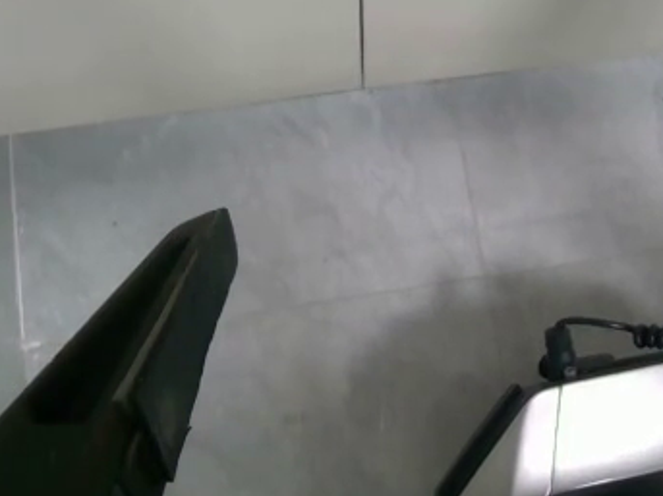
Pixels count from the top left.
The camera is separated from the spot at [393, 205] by 80 cm.
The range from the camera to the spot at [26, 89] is 63 cm.
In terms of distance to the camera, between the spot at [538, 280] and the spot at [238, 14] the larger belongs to the spot at [538, 280].
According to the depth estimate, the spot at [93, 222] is 82 cm from the camera.
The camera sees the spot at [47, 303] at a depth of 80 cm.
